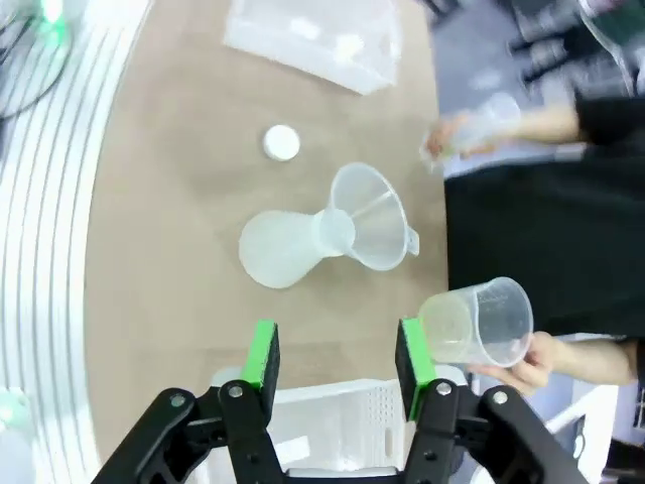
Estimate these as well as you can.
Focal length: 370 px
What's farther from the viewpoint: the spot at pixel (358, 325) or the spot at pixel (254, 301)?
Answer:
The spot at pixel (358, 325).
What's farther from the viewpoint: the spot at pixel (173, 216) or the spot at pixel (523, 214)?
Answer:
The spot at pixel (523, 214).
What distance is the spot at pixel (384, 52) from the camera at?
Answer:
58.0 cm.
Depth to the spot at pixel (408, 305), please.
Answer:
61.1 cm.
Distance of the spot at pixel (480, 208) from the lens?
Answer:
62.9 cm.
